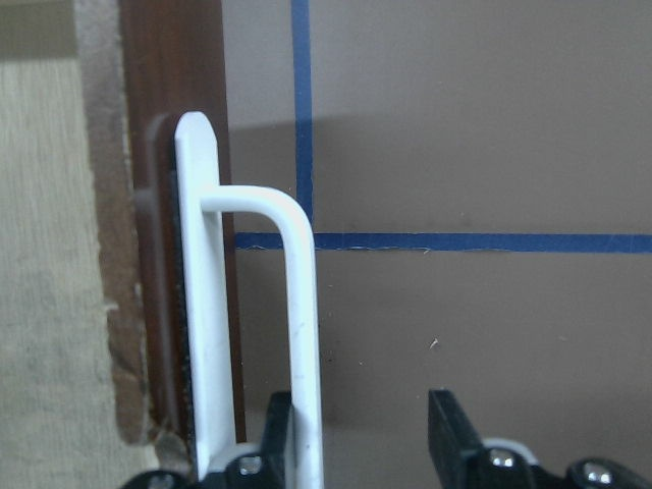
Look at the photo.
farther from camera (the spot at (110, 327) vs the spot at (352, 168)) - The spot at (352, 168)
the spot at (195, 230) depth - 0.132 m
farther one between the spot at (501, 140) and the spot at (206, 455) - The spot at (501, 140)
